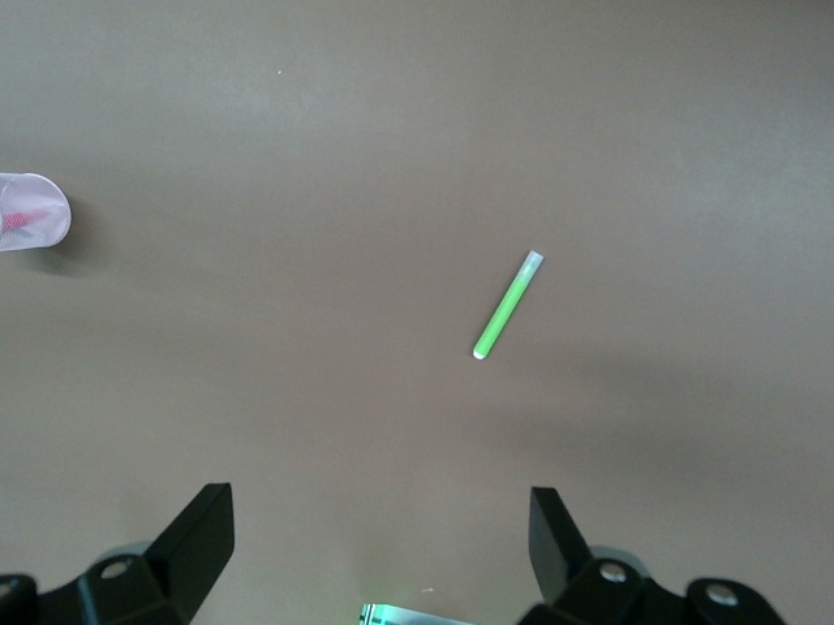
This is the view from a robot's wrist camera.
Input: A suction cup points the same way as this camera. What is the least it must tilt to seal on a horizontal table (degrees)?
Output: 13
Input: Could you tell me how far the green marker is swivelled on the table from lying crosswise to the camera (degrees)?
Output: 62
